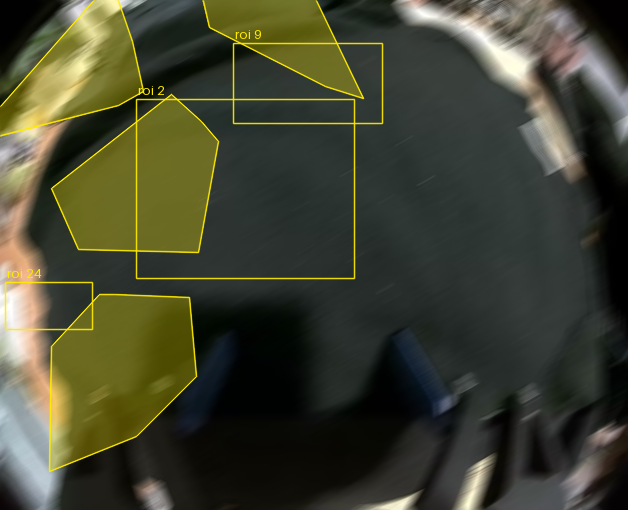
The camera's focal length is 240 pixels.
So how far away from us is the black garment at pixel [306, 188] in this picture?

Approximately 15.8 centimetres

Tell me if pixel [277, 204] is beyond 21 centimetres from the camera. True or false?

False

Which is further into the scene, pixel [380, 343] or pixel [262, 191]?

Pixel [262, 191]

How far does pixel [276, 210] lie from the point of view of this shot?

Approximately 15.6 centimetres

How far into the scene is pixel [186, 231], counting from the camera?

Approximately 15.6 centimetres

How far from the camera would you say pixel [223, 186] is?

Approximately 16.1 centimetres

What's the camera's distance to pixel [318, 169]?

Approximately 16.0 centimetres

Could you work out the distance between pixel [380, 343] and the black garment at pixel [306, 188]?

Approximately 11.0 centimetres

